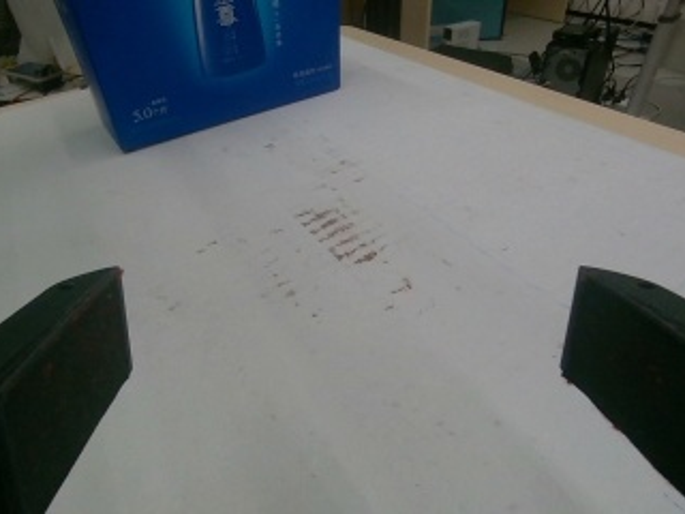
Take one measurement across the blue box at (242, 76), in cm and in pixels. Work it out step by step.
True size ≈ 26.8 cm
Edge pixels: (86, 76), (339, 76)
Size in pixels = 339 - 86 = 253 px
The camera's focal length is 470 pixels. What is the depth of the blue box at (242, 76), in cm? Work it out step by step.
Depth = focal length * true size / size in pixels = 470 * 26.8 / 253 = 49.8 cm
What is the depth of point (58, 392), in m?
0.07
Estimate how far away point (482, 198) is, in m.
0.36
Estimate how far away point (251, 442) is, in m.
0.22
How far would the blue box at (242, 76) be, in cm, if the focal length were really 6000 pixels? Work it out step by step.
Depth = focal length * true size / size in pixels = 6000 * 26.8 / 253 = 635.6 cm
